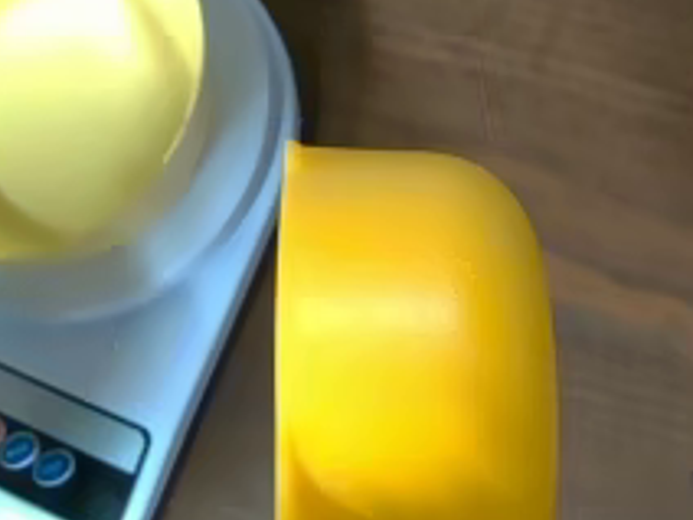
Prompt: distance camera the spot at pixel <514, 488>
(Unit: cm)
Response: 11.4 cm

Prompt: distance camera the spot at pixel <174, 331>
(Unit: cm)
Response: 34.4 cm

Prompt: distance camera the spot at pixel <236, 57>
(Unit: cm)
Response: 33.8 cm

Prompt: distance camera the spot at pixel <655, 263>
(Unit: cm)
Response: 34.8 cm

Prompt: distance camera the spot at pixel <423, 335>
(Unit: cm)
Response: 11.4 cm

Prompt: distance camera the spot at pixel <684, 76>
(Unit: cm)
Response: 36.2 cm

